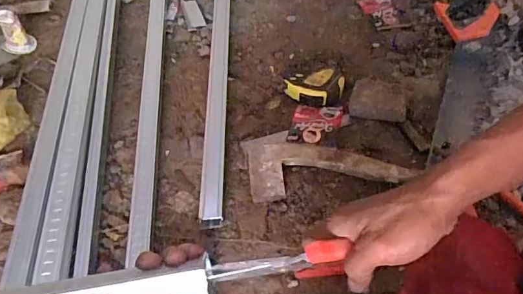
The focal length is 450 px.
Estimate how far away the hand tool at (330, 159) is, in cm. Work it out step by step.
Edges: (251, 194), (418, 170)
Actual size across the line of sight ≈ 28.8 cm
Size in the image = √((418 - 251)² + (194 - 170)²) = 169 px
Depth = focal length × actual size / size in the image = 450 × 28.8 / 169 = 76.7 cm
